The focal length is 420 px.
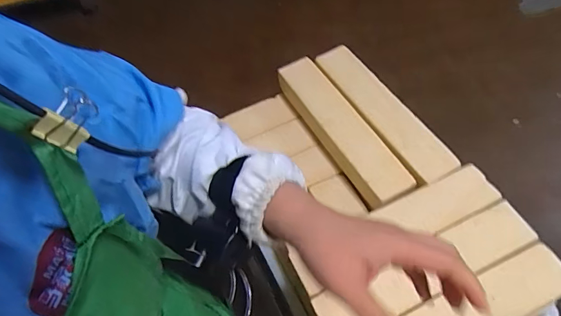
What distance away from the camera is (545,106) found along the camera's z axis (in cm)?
201.3

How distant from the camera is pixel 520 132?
2087 millimetres

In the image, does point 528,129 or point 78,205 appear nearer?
point 78,205

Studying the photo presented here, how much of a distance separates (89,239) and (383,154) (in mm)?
591

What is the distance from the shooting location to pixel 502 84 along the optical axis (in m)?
2.077

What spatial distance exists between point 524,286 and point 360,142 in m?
0.345

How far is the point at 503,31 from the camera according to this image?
2.010 meters

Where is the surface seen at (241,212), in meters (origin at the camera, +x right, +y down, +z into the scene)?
(-0.034, 0.047, 0.366)

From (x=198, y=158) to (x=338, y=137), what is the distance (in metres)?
0.449

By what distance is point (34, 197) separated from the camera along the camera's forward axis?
24.7cm

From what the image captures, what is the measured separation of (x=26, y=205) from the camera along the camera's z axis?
242mm

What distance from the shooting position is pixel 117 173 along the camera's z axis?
28.6cm

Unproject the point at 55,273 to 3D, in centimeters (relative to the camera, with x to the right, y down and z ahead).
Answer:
(-13.1, 6.7, 24.6)

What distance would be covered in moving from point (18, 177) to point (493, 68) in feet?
7.295

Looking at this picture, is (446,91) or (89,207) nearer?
(89,207)

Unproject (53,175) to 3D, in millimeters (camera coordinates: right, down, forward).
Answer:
(-127, 10, 237)

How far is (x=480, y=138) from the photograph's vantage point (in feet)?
7.178

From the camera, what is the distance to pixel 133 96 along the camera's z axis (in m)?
0.351

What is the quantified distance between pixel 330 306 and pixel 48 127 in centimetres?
49.3

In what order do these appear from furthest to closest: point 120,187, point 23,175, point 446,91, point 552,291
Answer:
1. point 446,91
2. point 552,291
3. point 120,187
4. point 23,175

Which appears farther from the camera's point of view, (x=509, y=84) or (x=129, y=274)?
(x=509, y=84)

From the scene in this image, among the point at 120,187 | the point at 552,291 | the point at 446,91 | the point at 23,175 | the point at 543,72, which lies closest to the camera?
the point at 23,175

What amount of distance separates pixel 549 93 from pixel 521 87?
12.1 centimetres
